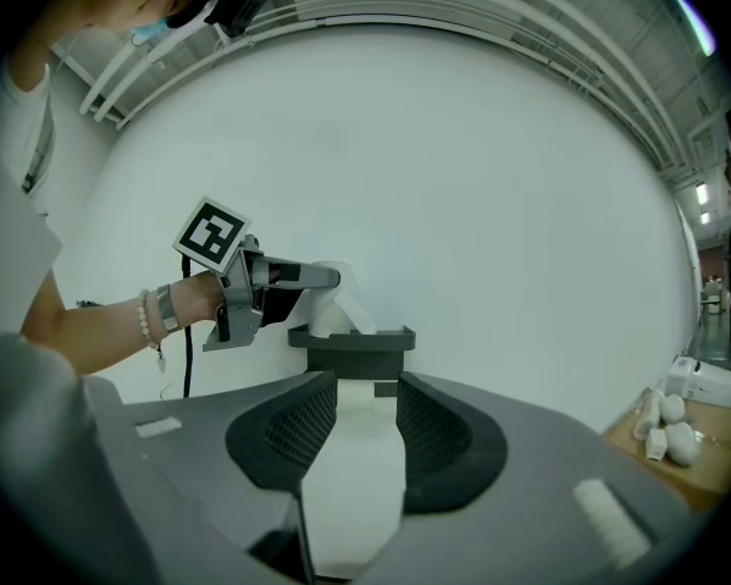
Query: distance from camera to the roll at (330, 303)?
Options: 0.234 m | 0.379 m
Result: 0.234 m
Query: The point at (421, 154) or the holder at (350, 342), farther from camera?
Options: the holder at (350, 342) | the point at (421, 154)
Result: the point at (421, 154)
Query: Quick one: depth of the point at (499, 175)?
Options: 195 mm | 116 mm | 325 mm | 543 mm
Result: 325 mm
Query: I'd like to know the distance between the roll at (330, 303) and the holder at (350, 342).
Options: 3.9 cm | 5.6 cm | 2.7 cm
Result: 5.6 cm
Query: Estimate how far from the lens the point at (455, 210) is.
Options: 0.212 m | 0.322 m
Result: 0.322 m
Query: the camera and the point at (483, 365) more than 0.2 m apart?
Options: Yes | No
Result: Yes
